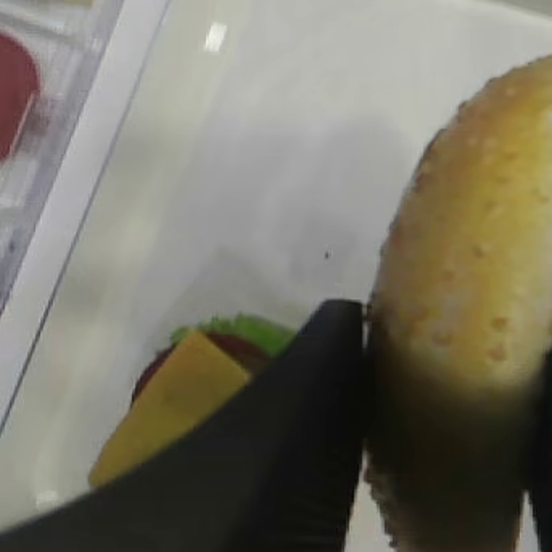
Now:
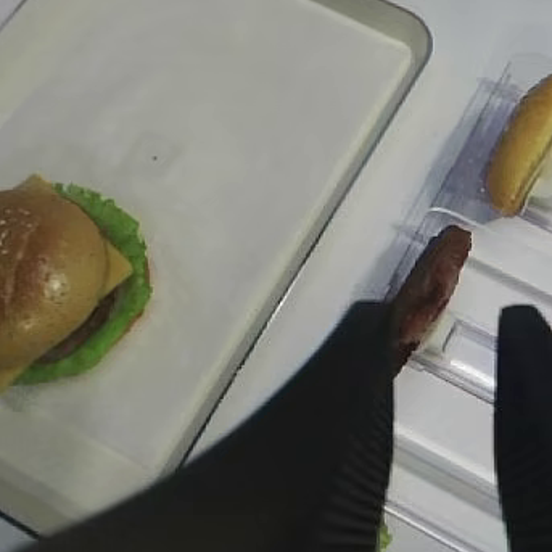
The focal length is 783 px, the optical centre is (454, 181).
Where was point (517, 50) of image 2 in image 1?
out of view
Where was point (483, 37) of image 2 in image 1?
out of view
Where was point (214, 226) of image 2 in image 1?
hidden
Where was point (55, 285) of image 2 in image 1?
hidden
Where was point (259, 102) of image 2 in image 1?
hidden
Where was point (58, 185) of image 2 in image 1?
[224, 332]
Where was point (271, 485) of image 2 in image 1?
on the gripper
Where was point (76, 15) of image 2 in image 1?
[201, 79]
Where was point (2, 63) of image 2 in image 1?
[136, 167]
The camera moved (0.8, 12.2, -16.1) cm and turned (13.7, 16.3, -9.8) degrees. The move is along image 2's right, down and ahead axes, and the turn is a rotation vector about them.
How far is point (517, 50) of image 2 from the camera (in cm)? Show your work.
Match in image 1: out of view, so can't triangulate
Depth by eye: about 54.5 cm
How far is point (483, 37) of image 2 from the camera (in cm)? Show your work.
Match in image 1: out of view, so can't triangulate
Depth by eye: about 54.8 cm
